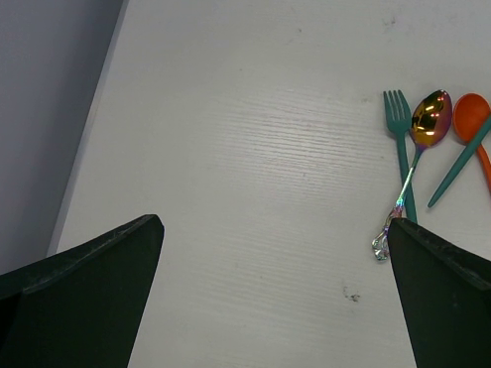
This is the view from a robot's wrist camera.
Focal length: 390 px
> After turning the image 90 degrees counterclockwise, is the teal fork at pixel x=397, y=135 below or above the orange spoon at pixel x=471, y=115?
Below
> To slide the teal fork at pixel x=397, y=135 to the nearest side edge of the photo, which way should it move, left or right?
Right
> Which half of the frame is the better place to drop a tool that must not touch the orange spoon at pixel x=471, y=115, left or right?
Left
